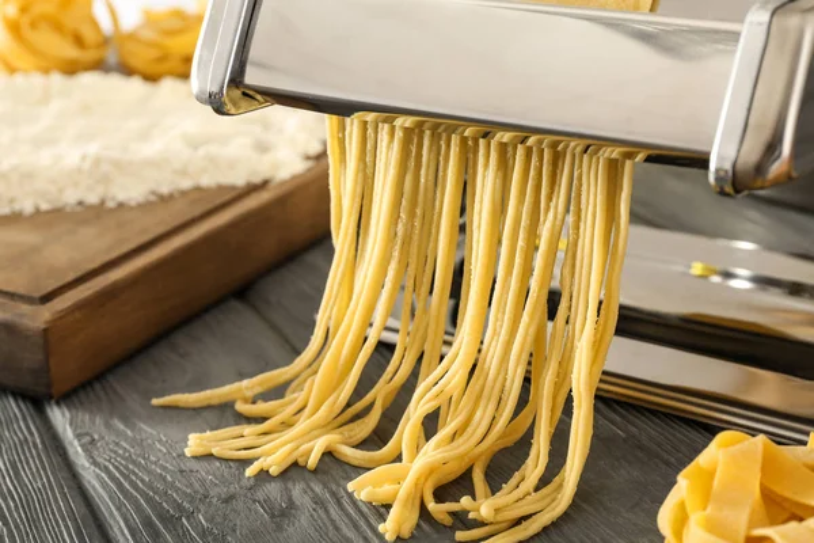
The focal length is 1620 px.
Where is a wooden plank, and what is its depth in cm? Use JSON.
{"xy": [182, 277], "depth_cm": 64.9}
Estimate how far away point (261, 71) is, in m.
0.517
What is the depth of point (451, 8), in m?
0.503
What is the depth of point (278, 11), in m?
0.516
